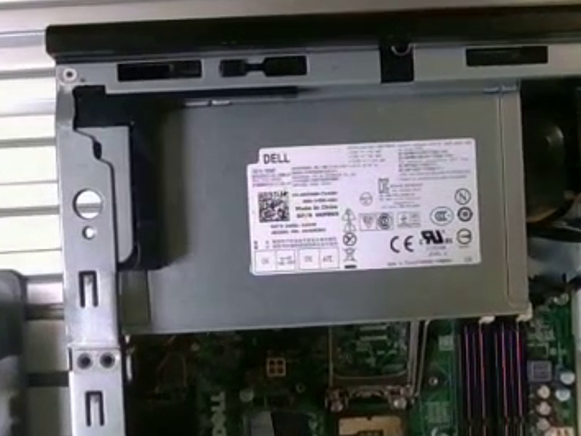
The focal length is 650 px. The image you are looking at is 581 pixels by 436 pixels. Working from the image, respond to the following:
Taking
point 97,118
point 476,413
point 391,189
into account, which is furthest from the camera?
point 476,413

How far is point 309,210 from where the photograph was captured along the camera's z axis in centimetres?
22.1

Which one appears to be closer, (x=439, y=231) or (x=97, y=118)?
(x=97, y=118)

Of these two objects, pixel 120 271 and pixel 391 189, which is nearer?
pixel 120 271

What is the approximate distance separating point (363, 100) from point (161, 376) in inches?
8.02

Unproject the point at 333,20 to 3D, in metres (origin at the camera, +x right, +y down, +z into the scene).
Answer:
(0.013, -0.063, 0.211)

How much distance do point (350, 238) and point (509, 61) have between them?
7.7cm

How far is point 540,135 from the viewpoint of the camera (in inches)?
15.26

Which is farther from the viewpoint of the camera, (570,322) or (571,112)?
(570,322)

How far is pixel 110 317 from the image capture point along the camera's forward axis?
19.8 cm

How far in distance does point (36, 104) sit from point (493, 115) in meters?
0.253

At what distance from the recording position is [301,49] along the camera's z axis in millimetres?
210

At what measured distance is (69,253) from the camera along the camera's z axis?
19.7 cm

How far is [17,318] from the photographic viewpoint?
35.7 cm

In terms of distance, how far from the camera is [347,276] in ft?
0.729

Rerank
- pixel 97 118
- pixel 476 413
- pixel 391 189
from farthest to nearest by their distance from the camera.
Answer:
pixel 476 413 → pixel 391 189 → pixel 97 118

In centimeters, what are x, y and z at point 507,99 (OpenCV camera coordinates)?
(7.3, -4.0, 22.9)

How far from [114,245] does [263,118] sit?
65mm

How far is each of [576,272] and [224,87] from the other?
0.269 m

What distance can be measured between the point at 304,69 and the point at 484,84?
6.1cm

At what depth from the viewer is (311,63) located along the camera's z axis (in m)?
0.211

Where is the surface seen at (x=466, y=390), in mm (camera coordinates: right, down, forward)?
(97, 96, 369)

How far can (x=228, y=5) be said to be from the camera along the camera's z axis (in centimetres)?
37.0
